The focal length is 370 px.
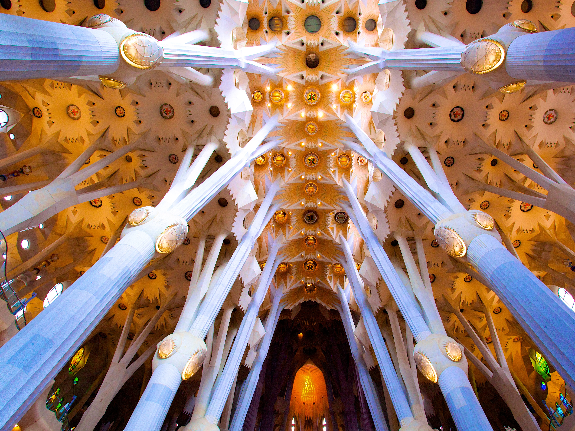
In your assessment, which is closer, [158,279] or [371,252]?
[371,252]

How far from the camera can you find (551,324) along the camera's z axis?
549cm

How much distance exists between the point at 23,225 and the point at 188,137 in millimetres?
5991

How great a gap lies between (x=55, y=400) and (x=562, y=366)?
17.2 meters

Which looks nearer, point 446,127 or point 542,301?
point 542,301

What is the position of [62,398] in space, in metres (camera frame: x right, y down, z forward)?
(-10.93, 8.90, 18.53)

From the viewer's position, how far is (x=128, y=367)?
55.6 ft

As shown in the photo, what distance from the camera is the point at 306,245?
904 inches

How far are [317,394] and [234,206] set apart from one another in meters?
21.9

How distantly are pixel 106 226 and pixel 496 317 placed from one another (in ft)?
68.2

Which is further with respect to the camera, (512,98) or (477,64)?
(512,98)

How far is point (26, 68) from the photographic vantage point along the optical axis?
5.39 meters

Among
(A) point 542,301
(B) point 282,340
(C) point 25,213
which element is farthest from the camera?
(B) point 282,340

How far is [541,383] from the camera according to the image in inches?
734

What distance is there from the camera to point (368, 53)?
545 inches

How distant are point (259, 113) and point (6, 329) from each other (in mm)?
13339

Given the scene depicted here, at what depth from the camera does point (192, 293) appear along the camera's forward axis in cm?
1251

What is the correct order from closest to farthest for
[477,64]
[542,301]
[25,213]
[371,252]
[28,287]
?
1. [542,301]
2. [477,64]
3. [25,213]
4. [371,252]
5. [28,287]

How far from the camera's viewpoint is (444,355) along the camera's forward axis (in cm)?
983

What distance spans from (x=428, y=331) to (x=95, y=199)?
15.2m

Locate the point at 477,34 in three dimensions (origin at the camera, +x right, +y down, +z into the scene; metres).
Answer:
(6.14, -5.85, 11.78)

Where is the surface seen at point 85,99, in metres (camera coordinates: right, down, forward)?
(-8.06, -4.66, 15.44)

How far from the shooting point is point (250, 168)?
18648 mm
